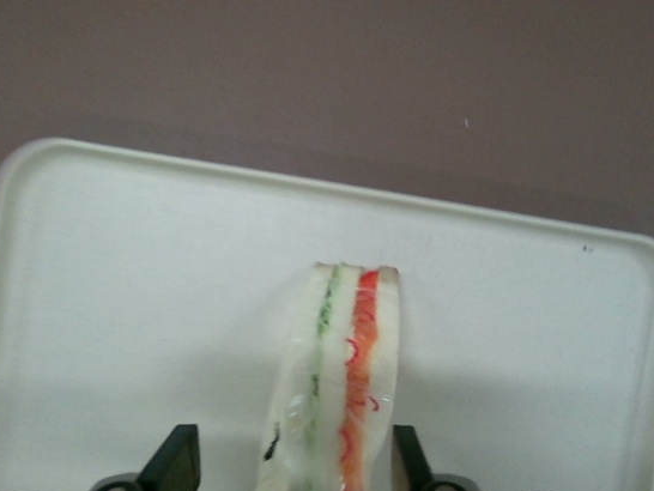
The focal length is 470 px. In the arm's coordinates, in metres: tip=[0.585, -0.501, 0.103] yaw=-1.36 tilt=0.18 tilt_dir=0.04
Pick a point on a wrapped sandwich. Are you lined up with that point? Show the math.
Wrapped sandwich: pixel (337, 412)
Spot straight below the gripper: (301, 415)
Offset right in the image ~ 0.015 m
Offset up in the image ~ 0.002 m
Image right, in the arm's axes = (cos(yaw), sin(yaw)) = (cos(-1.36), sin(-1.36)) = (0.209, -0.978)
Image up, in the arm's axes = (-sin(yaw), cos(yaw)) = (0.978, 0.209)
Move = offset right * image right + offset up * image up = 0.015 * (0.209, -0.978) + 0.002 * (0.978, 0.209) = (0.005, -0.014) m
New position = tip + move = (0.585, -0.501) + (0.005, -0.014) = (0.590, -0.515) m
Distance to move = sqrt(0.005**2 + (-0.014)**2) = 0.015 m
Lined up (within 0.02 m)? 0.015 < 0.02, so yes
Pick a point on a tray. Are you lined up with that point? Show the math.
Tray: pixel (127, 301)
Spot straight below the gripper: (301, 415)
Offset right in the image ~ -0.098 m
Offset up in the image ~ 0.051 m
Image right, in the arm's axes = (cos(yaw), sin(yaw)) = (cos(-1.36), sin(-1.36)) = (0.209, -0.978)
Image up, in the arm's axes = (-sin(yaw), cos(yaw)) = (0.978, 0.209)
Move = offset right * image right + offset up * image up = -0.098 * (0.209, -0.978) + 0.051 * (0.978, 0.209) = (0.029, 0.107) m
New position = tip + move = (0.585, -0.501) + (0.029, 0.107) = (0.614, -0.394) m
Distance to move = sqrt(0.029**2 + 0.107**2) = 0.111 m
Lined up (within 0.02 m)? 0.111 >= 0.02, so no
